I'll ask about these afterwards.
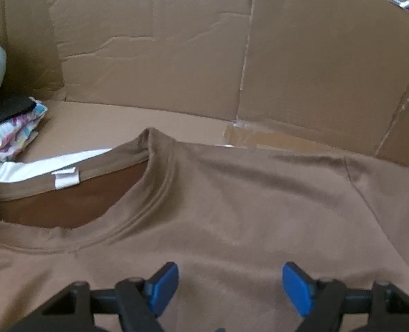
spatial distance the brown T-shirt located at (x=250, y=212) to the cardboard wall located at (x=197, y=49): 20.9 cm
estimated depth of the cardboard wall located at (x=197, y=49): 29.2 cm
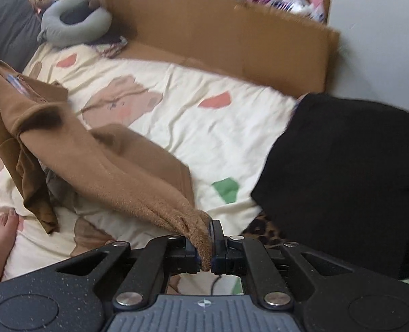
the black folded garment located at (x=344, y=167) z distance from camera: 32.9 cm
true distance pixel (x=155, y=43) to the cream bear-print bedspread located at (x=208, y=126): 50.2 cm
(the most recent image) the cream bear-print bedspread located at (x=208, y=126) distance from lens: 52.1 cm
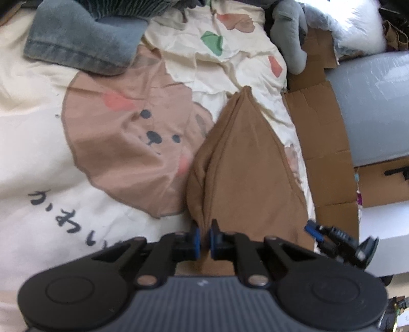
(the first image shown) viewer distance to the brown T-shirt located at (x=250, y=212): 19.7 cm
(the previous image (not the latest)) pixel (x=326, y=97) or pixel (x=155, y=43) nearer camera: Pixel (x=326, y=97)
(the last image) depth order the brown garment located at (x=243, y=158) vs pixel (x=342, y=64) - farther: Pixel (x=342, y=64)
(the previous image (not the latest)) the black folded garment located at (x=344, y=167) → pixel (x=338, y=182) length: 2.5 cm
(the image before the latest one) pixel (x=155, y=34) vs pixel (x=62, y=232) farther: Pixel (x=155, y=34)
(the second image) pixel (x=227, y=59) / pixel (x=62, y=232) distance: 56.7 cm
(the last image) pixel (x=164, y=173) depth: 17.2 cm
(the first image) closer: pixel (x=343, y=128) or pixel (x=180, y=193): Pixel (x=180, y=193)
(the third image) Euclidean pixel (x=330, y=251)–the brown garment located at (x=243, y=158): 30.3 cm
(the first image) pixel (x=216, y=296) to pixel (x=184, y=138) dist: 20.5 cm
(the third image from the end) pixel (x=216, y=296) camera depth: 15.0 cm
